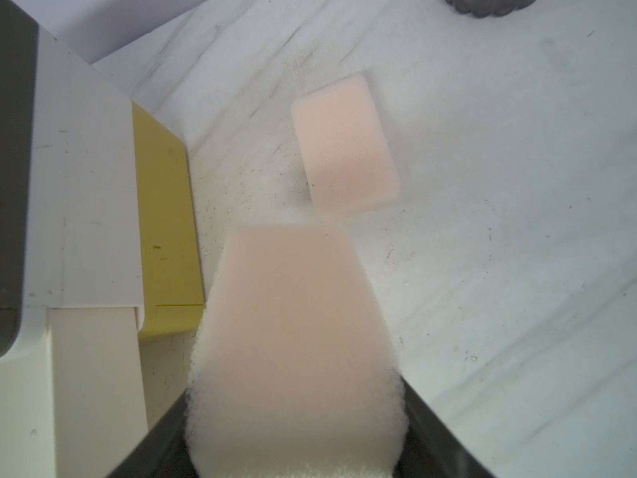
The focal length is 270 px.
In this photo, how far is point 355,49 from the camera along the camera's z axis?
276 millimetres

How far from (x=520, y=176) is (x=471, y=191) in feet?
0.117

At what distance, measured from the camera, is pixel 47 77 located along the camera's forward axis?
151 millimetres

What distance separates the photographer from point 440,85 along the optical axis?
251 millimetres

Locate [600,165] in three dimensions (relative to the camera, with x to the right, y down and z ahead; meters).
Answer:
(0.205, -0.051, 0.215)

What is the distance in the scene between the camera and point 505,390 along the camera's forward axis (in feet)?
0.650

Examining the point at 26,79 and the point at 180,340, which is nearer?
the point at 26,79

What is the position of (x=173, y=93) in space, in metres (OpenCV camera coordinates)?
(-0.183, -0.170, 0.317)

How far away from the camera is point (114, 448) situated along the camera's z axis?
0.454 ft

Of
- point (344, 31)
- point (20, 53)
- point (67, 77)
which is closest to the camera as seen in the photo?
point (20, 53)

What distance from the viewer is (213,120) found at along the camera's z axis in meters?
0.296

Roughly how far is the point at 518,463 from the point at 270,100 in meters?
0.344

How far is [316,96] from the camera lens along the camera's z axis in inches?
9.71

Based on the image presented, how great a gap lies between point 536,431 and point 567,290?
0.295 ft

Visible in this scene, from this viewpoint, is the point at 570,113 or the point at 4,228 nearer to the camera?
the point at 4,228

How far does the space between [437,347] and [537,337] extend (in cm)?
6.4

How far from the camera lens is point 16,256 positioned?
0.116 m
